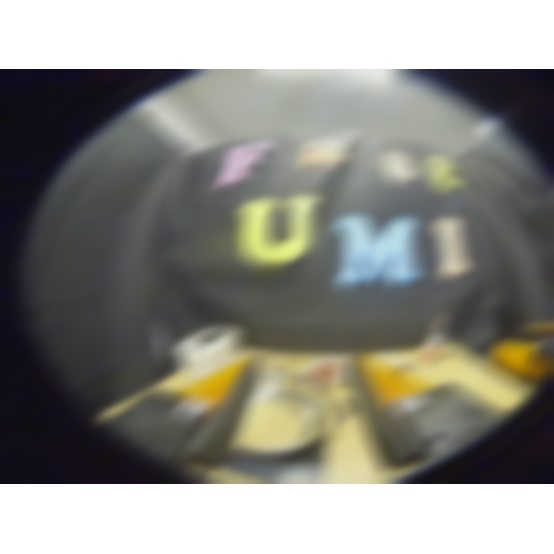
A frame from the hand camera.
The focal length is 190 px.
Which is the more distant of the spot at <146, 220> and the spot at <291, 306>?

the spot at <146, 220>

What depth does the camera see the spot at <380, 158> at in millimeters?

approx. 569 mm

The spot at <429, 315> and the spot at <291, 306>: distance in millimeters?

approx. 597 mm

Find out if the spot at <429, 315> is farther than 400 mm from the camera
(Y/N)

Y

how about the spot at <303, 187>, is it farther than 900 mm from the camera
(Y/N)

N

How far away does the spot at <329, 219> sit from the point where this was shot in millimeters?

approx. 645 mm

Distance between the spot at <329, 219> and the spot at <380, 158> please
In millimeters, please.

approx. 453 mm

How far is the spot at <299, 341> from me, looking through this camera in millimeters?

approx. 683 mm

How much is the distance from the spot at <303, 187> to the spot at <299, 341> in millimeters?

approx. 705 mm

